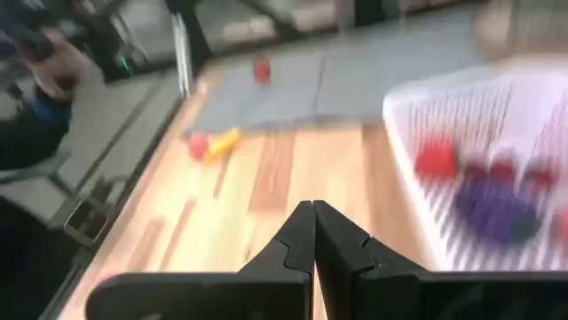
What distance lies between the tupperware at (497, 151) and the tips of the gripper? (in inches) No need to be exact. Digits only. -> 11
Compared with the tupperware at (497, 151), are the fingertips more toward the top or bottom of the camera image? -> bottom
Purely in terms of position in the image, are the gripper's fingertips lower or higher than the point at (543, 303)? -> higher
